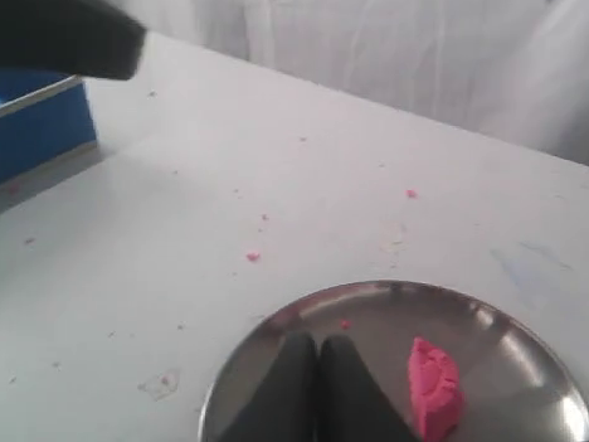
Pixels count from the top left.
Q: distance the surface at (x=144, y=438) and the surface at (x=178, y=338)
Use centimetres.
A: approx. 9.5 centimeters
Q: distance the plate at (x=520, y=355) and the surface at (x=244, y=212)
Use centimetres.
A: approx. 32.0 centimeters
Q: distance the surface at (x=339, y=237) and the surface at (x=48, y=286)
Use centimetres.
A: approx. 27.8 centimeters
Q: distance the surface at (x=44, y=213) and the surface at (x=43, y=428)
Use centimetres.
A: approx. 30.1 centimeters
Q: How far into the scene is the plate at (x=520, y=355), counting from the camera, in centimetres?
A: approx. 45.8 centimeters
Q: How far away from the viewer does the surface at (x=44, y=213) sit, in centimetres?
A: approx. 70.0 centimeters
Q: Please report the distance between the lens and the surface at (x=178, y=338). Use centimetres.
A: approx. 52.2 centimeters
